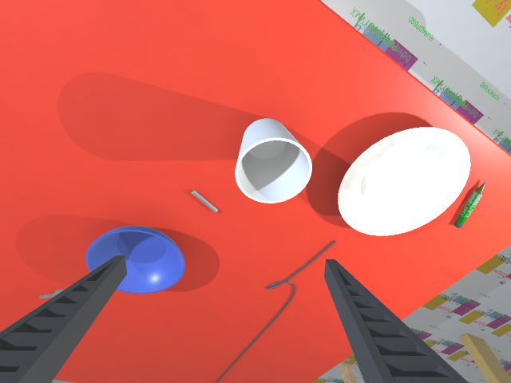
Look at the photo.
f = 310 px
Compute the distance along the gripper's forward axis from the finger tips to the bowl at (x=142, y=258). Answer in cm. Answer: The fingertips would draw even with the bowl at (x=142, y=258) after a forward move of 31.5 cm.
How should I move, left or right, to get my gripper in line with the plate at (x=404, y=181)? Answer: Compared with the jaws, the plate at (x=404, y=181) is off to the right.
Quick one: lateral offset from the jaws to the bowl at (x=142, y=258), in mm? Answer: The off-center distance of the bowl at (x=142, y=258) from the gripper centerline is 160 mm to the left.
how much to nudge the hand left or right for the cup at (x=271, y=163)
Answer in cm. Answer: The side offset from the fingertips to the cup at (x=271, y=163) works out to 3.5 cm to the right.
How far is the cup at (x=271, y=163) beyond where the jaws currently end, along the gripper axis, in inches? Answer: The approach-axis offset between the TCP and the cup at (x=271, y=163) is 10.5 in.
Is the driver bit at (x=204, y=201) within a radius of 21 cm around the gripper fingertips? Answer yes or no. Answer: no
